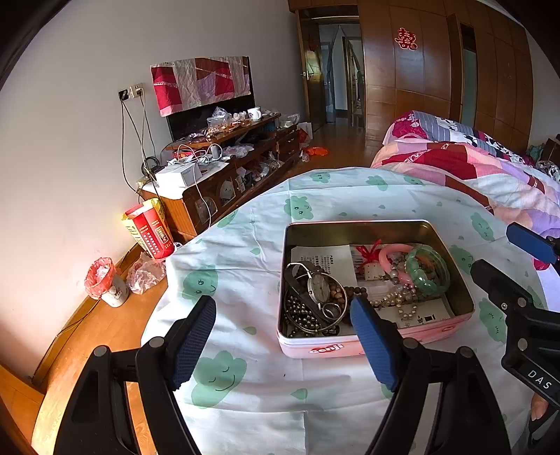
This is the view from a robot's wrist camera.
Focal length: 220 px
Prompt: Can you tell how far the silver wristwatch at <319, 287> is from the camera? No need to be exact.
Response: 8 inches, roughly.

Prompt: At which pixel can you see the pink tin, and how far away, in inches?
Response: <315, 347>, 6 inches

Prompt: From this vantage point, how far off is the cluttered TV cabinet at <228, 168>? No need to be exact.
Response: Roughly 47 inches from the viewpoint.

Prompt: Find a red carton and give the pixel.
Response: <151, 231>

